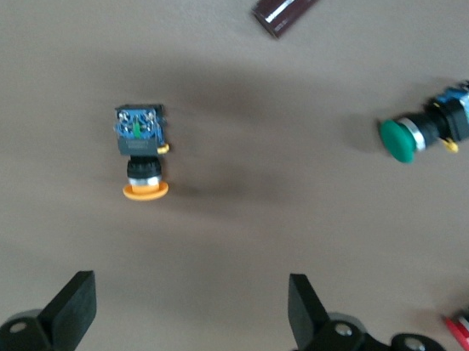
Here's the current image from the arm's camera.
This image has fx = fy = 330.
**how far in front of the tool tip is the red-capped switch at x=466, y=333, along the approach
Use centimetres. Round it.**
around 14 cm

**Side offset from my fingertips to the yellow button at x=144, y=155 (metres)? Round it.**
left: 0.05 m

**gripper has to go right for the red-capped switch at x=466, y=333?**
yes

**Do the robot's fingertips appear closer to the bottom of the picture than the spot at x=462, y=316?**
no

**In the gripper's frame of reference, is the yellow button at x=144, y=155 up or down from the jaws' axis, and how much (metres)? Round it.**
up: 0.05 m

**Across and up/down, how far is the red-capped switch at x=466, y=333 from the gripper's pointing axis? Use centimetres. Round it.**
right: 26 cm / down: 13 cm

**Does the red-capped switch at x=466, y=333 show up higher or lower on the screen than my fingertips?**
lower

